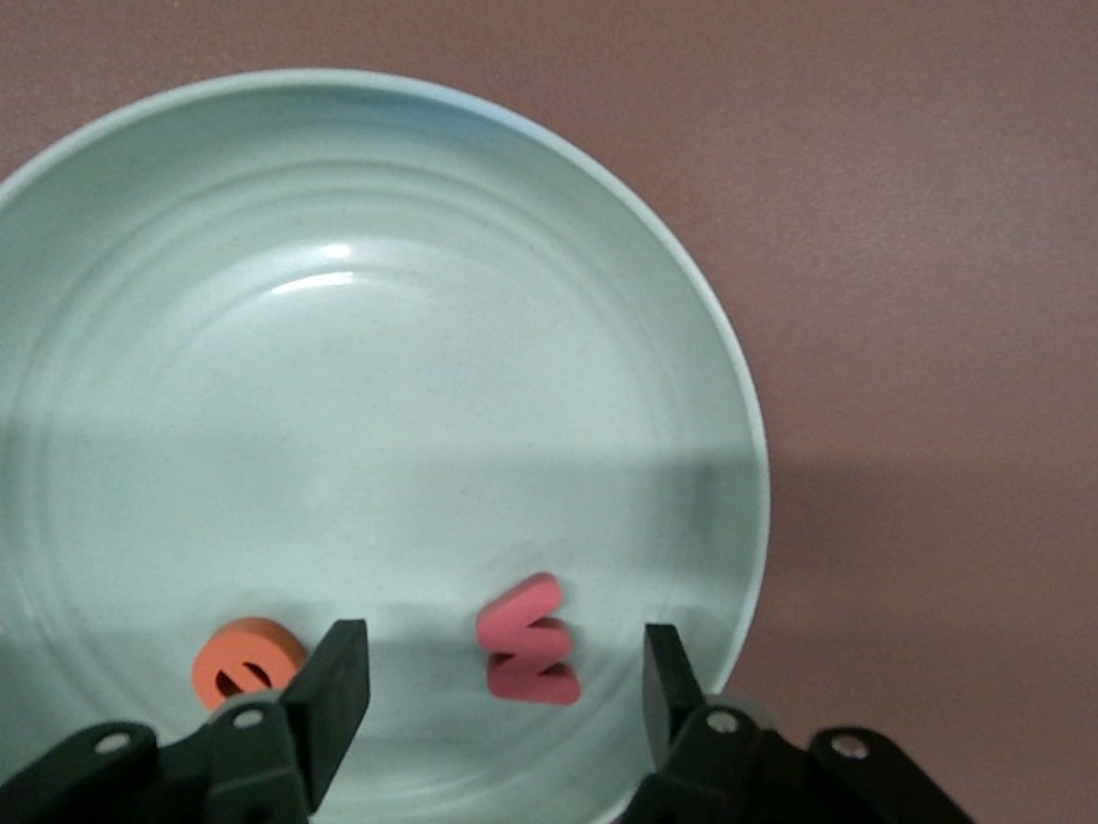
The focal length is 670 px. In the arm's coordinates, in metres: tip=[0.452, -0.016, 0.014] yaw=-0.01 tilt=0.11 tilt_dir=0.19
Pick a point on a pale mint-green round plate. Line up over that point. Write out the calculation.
Pale mint-green round plate: pixel (355, 352)
Spot straight below the gripper: (507, 637)
Error right in the image ≈ -0.037 m
Error up in the image ≈ 0.076 m
Image right, in the arm's axes = (cos(yaw), sin(yaw)) = (cos(-0.01), sin(-0.01)) = (1.000, -0.010)
Image up, in the arm's axes = (-sin(yaw), cos(yaw)) = (0.010, 1.000)
Move = error right × image right + error up × image up = -0.037 × (1.000, -0.010) + 0.076 × (0.010, 1.000) = (-0.036, 0.076) m
Target = tip + move = (0.452, -0.016) + (-0.036, 0.076) = (0.416, 0.060) m
Distance to move = √((-0.036)² + 0.076²) = 0.084 m
Lined up before moving (within 0.02 m)? 0.084 ≥ 0.02, so no
